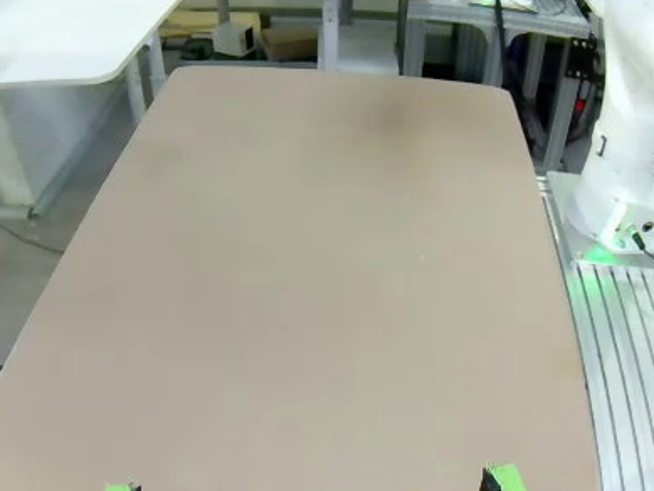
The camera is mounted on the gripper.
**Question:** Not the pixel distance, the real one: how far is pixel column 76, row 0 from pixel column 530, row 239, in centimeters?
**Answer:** ~132.5 cm

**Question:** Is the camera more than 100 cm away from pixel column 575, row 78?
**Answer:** Yes

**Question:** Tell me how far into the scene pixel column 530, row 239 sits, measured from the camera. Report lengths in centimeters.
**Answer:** ~74.4 cm

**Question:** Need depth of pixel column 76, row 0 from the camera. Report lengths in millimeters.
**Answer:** ~1454 mm

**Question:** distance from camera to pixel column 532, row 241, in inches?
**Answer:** ~29.2 in

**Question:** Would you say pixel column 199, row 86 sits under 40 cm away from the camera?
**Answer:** No

